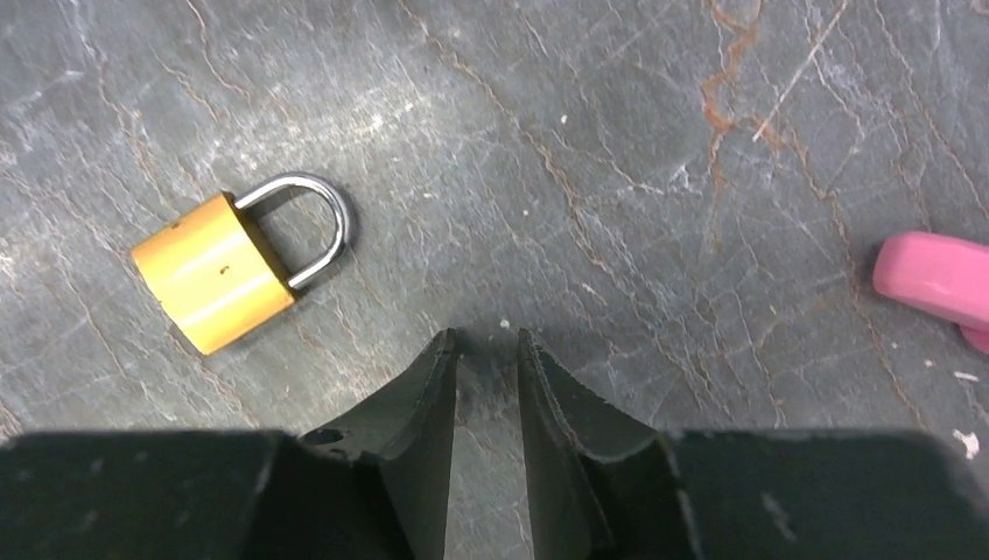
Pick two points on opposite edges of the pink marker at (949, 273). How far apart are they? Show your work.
Physical size ≈ 2.0 cm
Opposite edges: (928, 311), (968, 242)
Size in the image = √((968 - 928)² + (311 - 242)²) = 80 px
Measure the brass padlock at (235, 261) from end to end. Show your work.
Physical size ≈ 5.7 cm
Opposite edges: (164, 307), (341, 194)
Size in the image = √((341 - 164)² + (307 - 194)²) = 210 px
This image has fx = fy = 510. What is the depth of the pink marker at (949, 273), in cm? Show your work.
Depth = focal length × physical size / size in the image = 510 × 2.0 / 80 = 12.8 cm
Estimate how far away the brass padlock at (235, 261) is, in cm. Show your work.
Depth = focal length × physical size / size in the image = 510 × 5.7 / 210 = 13.8 cm
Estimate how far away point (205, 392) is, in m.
0.154
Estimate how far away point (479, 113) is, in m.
0.147
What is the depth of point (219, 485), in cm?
3.2
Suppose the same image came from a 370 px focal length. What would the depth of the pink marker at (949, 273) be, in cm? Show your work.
Depth = focal length × physical size / size in the image = 370 × 2.0 / 80 = 9.2 cm
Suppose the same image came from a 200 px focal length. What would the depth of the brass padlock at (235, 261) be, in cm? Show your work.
Depth = focal length × physical size / size in the image = 200 × 5.7 / 210 = 5.4 cm
